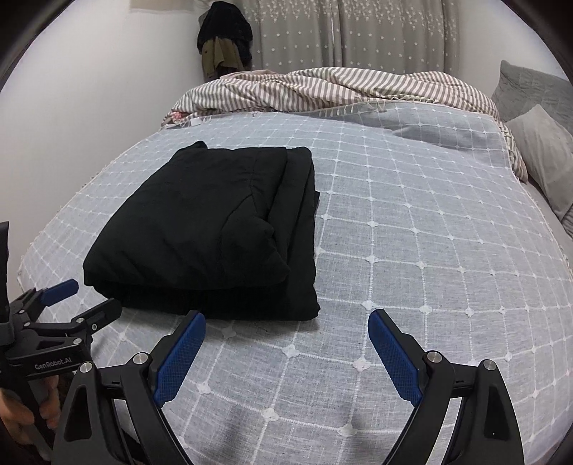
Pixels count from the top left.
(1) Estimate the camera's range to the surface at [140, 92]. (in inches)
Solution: Approximately 40.0 inches
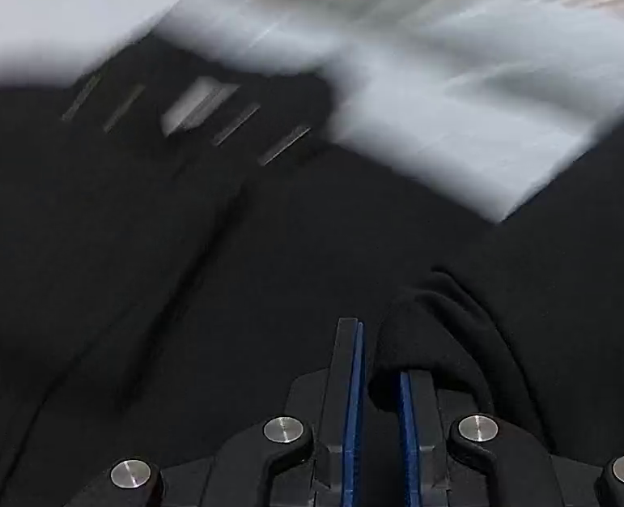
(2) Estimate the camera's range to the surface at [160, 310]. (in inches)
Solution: Approximately 11.4 inches
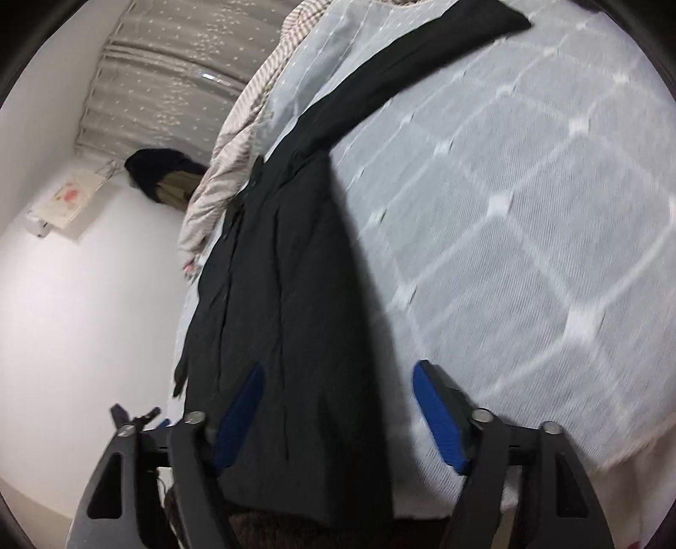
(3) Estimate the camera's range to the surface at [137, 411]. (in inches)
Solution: Approximately 43.2 inches
